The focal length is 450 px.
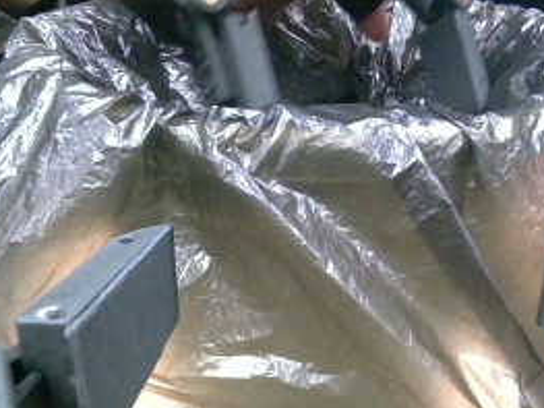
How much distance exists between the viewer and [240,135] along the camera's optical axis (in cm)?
11.3

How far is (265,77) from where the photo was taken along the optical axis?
0.143 m

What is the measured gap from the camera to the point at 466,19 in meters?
0.172

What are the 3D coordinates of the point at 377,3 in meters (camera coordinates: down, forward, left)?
(-0.085, 0.189, -0.045)

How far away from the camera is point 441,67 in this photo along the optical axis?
18.6cm

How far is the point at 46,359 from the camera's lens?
6.3 cm

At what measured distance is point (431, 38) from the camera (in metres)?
0.185

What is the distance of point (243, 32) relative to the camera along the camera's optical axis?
0.459ft

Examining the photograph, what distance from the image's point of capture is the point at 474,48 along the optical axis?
173mm

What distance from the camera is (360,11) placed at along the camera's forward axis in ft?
0.635
